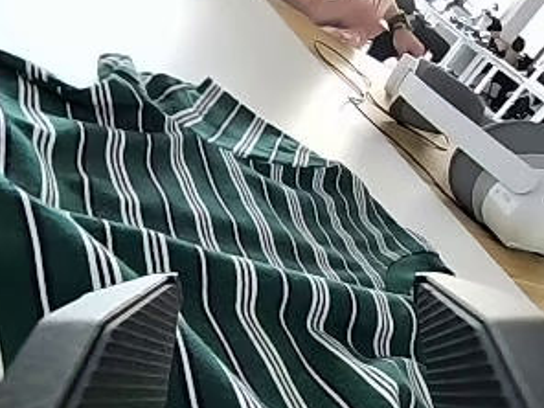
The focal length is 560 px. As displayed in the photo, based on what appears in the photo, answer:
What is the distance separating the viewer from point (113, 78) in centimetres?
36.2

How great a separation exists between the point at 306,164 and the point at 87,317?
1.185 ft

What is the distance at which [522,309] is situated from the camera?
0.074m

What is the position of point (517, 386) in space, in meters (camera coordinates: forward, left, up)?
(0.061, -0.028, -0.021)

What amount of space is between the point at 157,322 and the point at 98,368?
2.2cm

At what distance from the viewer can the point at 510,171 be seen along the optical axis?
0.537 m

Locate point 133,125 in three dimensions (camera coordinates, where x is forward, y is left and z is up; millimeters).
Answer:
(347, 83, 46)

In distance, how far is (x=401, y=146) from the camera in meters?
0.641

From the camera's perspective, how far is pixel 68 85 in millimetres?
334

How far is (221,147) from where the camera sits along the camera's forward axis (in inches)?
15.23

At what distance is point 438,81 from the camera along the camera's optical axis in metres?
0.634

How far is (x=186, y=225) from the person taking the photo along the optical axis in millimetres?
294

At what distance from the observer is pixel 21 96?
307mm

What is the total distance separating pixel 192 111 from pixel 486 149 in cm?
30.2

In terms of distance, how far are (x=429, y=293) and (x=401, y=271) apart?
1.031ft

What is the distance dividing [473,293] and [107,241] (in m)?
0.184

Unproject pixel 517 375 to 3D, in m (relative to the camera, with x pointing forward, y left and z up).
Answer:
(0.062, -0.029, -0.020)
